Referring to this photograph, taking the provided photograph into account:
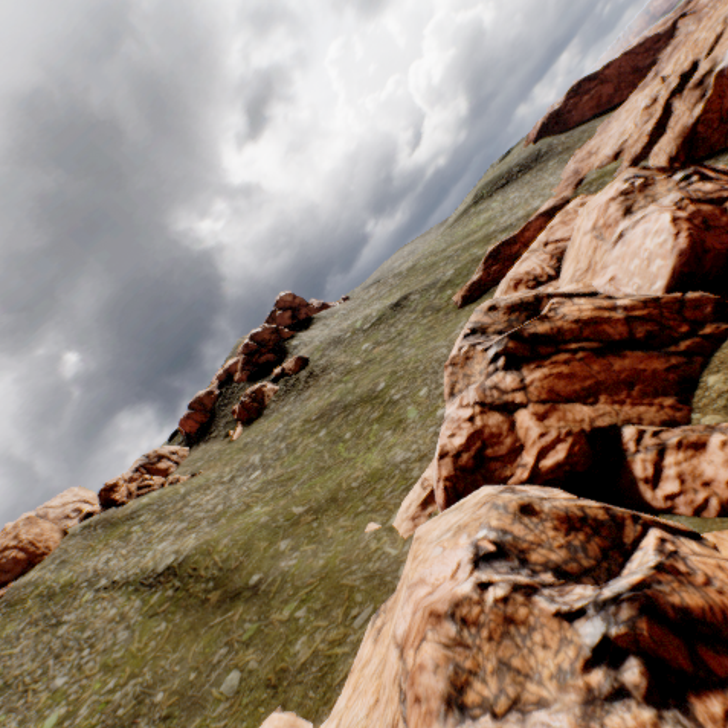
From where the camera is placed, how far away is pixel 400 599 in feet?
55.0

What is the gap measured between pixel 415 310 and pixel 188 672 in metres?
43.2

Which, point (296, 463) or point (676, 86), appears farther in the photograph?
point (676, 86)

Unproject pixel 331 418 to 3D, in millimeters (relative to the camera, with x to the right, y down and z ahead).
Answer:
(-3071, 5423, 47905)

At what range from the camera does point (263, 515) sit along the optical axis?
3672 cm

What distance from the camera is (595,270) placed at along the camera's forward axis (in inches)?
1295

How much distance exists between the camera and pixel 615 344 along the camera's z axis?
2323cm

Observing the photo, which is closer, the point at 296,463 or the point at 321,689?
the point at 321,689

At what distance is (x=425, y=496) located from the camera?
27.4m

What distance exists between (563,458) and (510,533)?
6.94 m

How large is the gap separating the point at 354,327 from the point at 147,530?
115 feet

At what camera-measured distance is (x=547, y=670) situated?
34.4ft

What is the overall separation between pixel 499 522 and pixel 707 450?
8.74m

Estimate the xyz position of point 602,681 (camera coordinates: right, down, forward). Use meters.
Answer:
(4.91, 6.54, 9.82)

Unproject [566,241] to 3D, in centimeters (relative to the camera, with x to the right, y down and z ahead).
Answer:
(1796, -1073, 4274)

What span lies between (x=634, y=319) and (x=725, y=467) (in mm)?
9492

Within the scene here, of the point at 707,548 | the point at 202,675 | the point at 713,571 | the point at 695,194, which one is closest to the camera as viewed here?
the point at 713,571

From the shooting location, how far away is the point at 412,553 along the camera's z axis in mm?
17141

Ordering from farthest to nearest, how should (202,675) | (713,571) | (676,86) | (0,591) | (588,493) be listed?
(0,591) → (676,86) → (202,675) → (588,493) → (713,571)

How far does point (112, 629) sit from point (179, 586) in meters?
5.95

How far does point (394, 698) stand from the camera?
1370cm

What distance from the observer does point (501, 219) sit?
67.1m

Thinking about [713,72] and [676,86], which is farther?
[676,86]
